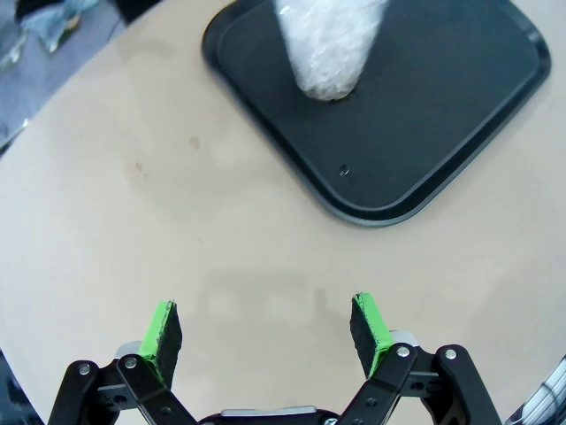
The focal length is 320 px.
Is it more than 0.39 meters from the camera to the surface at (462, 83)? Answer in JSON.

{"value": false}

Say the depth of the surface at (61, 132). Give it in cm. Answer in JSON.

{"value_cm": 29.8}

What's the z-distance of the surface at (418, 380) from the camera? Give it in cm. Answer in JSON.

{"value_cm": 9.2}

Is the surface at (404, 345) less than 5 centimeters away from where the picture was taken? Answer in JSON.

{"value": false}

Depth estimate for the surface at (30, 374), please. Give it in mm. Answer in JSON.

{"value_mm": 281}

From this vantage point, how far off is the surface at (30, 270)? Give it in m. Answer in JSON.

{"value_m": 0.289}

